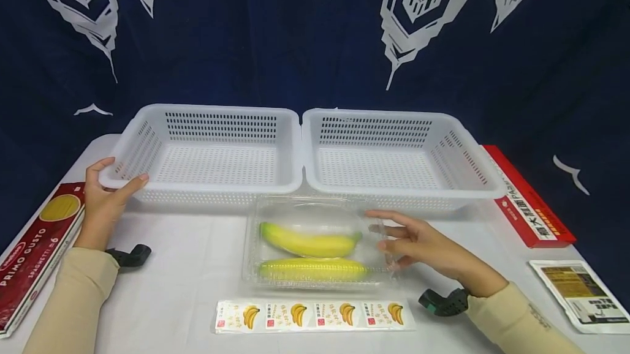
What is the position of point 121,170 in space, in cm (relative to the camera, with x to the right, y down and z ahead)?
(-35.3, -1.4, 49.6)

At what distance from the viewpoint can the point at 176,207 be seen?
535mm

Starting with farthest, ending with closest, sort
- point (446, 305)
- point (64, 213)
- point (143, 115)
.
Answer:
point (143, 115)
point (64, 213)
point (446, 305)

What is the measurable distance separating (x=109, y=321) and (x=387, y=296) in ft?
1.355

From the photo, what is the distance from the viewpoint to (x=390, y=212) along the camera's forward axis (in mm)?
463

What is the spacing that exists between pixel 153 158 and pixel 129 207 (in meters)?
0.141

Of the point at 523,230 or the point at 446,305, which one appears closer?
the point at 446,305

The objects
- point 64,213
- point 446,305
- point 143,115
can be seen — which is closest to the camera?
point 446,305

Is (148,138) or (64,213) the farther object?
(148,138)

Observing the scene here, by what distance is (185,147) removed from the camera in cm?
65.8

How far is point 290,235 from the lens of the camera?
20.00 inches

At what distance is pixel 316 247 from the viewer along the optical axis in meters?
0.505

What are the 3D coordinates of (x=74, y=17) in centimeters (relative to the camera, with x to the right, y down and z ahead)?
(-42.3, -31.3, 45.9)

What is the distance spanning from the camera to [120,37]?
48.7cm

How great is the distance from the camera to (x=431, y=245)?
41.3 centimetres

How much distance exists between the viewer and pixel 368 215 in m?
0.470

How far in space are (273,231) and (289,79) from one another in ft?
1.117

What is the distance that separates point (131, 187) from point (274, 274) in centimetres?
26.7

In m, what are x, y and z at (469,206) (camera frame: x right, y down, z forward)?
(0.305, 0.065, 0.628)

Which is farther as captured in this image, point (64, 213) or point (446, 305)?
point (64, 213)

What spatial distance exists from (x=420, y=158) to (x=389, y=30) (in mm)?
330

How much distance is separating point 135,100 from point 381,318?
658 millimetres

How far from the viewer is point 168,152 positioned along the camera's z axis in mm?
638
